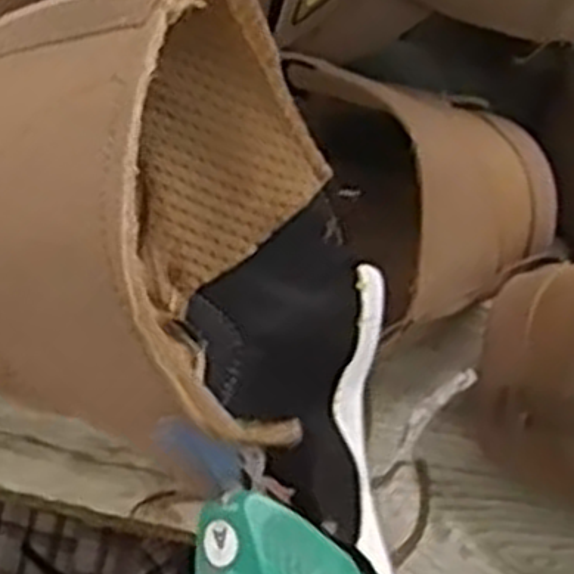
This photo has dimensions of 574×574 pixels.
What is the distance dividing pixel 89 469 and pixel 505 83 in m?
0.362

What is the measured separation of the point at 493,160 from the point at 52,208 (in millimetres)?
334

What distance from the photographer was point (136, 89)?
25.0 centimetres

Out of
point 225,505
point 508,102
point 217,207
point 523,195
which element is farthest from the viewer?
point 508,102

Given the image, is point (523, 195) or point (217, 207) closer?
point (217, 207)

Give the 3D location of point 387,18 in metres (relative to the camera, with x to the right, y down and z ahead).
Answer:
(0.050, -0.136, 0.557)

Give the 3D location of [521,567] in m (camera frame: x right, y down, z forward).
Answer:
(0.112, 0.134, 0.546)

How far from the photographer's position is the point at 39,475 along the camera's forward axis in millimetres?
534

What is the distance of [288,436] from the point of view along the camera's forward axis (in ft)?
0.918

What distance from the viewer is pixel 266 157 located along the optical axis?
0.382 meters

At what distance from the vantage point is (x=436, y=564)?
542mm

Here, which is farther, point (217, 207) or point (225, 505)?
point (217, 207)

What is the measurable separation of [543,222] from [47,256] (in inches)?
14.89

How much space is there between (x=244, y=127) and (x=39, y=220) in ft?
0.485

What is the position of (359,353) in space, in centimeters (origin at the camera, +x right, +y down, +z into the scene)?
(2.8, 2.6, 44.0)

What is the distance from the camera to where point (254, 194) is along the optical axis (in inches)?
15.08

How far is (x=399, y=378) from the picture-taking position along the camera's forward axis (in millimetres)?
591

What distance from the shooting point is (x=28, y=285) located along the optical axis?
0.244m

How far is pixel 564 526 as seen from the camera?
565mm

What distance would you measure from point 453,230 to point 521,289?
0.152ft

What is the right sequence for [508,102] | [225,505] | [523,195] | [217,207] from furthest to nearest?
[508,102] > [523,195] > [217,207] > [225,505]

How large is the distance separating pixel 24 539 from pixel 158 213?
0.292 metres
